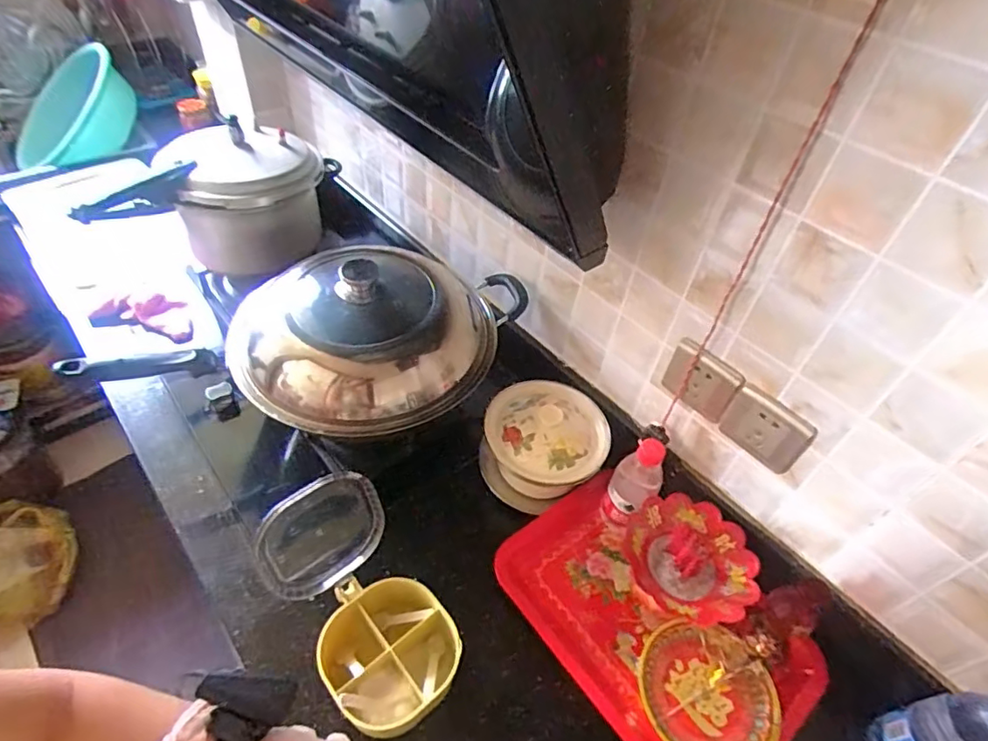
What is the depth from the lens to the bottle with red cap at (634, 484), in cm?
74.8
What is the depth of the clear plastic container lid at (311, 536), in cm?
61.0
